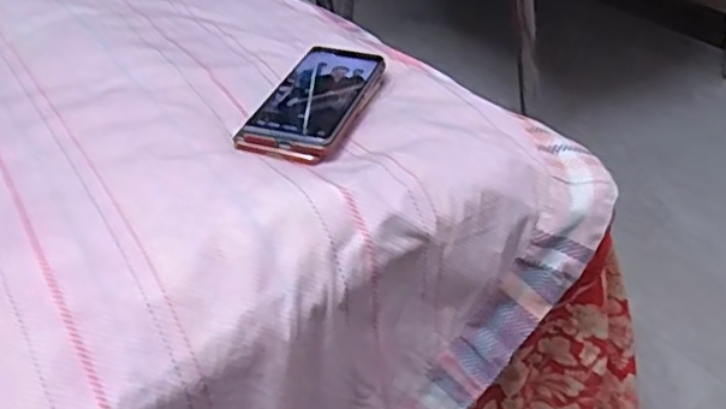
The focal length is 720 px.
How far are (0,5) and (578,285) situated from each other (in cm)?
66.0

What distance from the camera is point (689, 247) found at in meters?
1.157

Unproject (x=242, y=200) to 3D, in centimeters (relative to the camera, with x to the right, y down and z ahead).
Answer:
(-8.2, -0.3, 48.7)

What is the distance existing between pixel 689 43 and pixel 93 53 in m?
1.447

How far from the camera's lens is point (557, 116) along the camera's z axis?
4.628 feet

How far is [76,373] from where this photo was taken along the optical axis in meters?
0.416

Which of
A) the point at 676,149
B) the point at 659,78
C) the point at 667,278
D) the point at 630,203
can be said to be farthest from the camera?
the point at 659,78

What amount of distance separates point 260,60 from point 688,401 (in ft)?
2.260

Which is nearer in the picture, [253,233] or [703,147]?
[253,233]

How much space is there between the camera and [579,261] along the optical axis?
1.859 feet

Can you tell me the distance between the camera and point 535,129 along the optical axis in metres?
0.608

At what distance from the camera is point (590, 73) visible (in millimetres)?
1540

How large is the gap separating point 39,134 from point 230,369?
27.5 centimetres

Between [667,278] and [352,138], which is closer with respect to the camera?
[352,138]

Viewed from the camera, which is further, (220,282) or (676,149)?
(676,149)

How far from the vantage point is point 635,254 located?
1151 millimetres

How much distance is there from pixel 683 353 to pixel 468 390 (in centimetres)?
53.6

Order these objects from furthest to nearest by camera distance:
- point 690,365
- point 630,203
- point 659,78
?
point 659,78 → point 630,203 → point 690,365

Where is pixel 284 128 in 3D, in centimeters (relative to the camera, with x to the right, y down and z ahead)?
(-6.1, -6.0, 56.0)

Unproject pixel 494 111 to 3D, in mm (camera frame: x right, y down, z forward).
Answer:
(114, -80, 620)

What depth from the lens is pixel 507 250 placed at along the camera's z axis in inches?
21.57

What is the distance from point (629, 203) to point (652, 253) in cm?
11.5

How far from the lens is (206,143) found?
1.833ft
